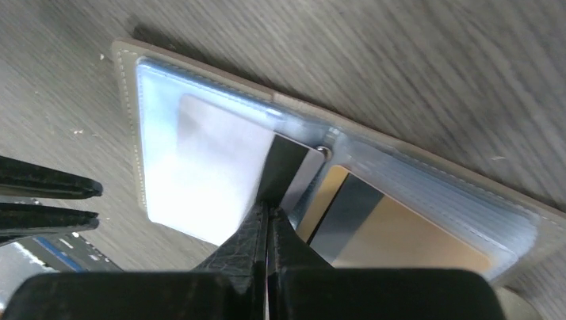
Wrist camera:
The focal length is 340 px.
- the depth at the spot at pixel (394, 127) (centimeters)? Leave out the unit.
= 10.8
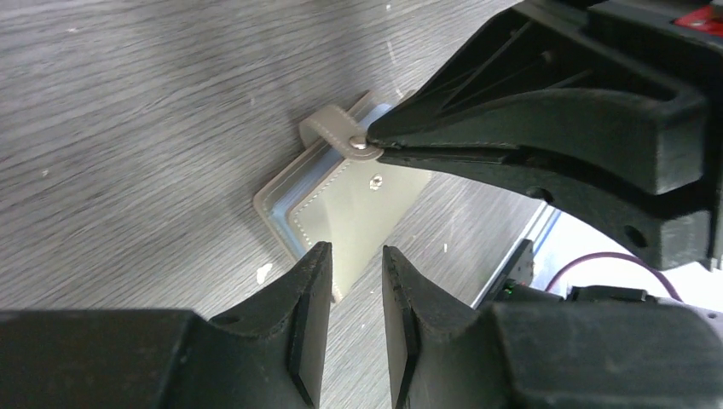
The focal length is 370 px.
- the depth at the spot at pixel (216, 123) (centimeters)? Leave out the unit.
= 15.3
